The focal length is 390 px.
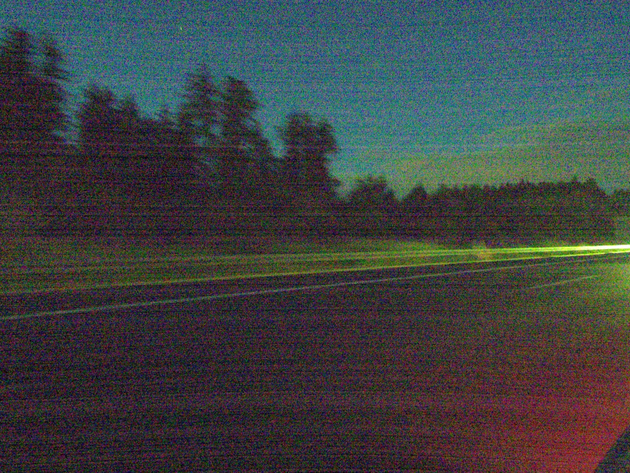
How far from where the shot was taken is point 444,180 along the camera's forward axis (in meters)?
71.7

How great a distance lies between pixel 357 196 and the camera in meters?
57.4

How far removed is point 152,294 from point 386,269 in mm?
9697

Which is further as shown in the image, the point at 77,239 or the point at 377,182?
the point at 377,182

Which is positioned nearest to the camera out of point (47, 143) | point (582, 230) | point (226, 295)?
point (226, 295)

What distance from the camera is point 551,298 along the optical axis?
9.14 metres

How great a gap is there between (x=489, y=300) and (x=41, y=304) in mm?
9609

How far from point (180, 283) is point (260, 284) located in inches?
92.0

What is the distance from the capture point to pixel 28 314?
23.6 feet

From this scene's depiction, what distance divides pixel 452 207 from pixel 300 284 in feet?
178

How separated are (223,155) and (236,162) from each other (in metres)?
4.95

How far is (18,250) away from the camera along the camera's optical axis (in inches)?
520

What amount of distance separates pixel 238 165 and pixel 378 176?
24.6 metres

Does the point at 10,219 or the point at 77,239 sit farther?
the point at 77,239

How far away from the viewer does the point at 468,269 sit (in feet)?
54.3

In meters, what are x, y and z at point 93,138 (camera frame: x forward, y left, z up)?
(69.43, 38.65, 16.45)

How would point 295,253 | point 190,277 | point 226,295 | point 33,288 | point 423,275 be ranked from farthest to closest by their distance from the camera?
point 295,253, point 423,275, point 190,277, point 33,288, point 226,295

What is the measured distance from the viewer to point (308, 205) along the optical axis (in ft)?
90.4

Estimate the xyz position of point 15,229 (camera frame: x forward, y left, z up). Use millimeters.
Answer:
(15560, 11606, 260)

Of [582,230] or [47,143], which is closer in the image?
[47,143]

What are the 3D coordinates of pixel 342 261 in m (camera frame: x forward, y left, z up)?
(17.21, -1.23, -1.04)

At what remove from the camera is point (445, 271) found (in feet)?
51.4

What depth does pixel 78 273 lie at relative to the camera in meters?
11.0
